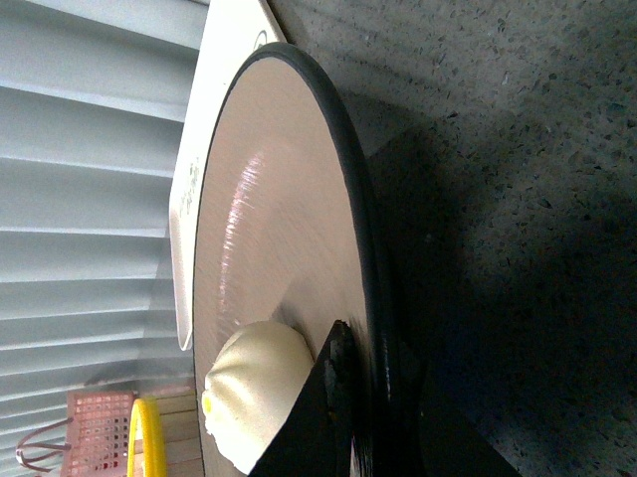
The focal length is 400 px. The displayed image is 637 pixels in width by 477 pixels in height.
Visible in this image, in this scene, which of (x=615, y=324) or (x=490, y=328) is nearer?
(x=615, y=324)

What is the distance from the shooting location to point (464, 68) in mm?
131

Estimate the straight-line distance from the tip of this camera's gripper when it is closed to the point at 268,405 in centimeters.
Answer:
4.8

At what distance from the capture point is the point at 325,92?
0.092 m

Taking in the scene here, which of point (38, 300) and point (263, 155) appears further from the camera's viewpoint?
point (38, 300)

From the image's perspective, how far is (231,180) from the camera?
21.5 centimetres

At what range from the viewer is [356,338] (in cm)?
8.7

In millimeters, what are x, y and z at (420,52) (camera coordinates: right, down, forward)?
(39, -73, 150)

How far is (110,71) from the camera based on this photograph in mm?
505

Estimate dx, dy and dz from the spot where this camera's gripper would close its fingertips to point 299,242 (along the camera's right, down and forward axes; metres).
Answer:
(-0.016, -0.023, 0.065)

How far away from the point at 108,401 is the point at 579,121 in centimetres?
126.3

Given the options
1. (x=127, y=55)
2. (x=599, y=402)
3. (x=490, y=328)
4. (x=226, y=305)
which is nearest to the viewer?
(x=599, y=402)

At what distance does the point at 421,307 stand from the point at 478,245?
1.30 inches

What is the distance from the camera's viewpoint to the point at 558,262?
101 mm

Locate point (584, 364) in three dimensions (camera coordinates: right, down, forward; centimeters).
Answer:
(6.4, 2.9, 9.4)

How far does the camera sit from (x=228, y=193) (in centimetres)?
22.1

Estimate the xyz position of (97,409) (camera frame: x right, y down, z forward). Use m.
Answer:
(-0.598, 0.450, 1.059)

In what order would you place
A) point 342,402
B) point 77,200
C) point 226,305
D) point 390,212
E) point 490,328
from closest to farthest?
point 342,402 < point 490,328 < point 390,212 < point 226,305 < point 77,200

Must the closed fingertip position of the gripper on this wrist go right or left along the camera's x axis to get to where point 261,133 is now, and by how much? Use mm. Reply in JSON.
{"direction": "left", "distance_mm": 33}

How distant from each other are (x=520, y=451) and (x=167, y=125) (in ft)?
2.083

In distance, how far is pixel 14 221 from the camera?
25.03 inches

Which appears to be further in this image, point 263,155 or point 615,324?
point 263,155

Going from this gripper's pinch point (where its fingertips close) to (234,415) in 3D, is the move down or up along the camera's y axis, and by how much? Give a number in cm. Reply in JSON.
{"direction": "down", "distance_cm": 3.6}

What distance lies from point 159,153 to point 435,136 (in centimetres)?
57.9

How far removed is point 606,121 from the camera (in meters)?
0.092

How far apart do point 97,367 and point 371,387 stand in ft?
4.228

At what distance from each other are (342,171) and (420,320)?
0.082 m
